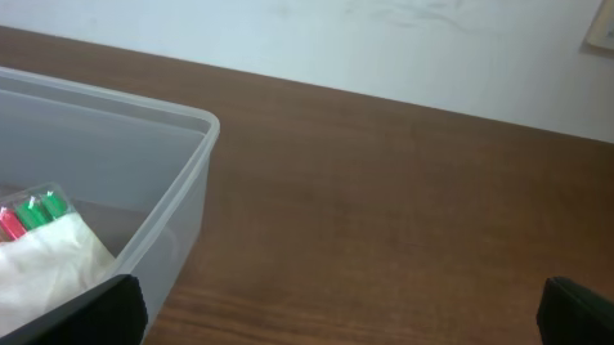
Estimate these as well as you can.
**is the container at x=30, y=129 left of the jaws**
Yes.

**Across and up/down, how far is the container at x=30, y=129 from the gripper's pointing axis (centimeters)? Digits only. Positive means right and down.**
-23.1, 4.7

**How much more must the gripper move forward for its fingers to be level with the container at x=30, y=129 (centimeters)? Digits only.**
20.9

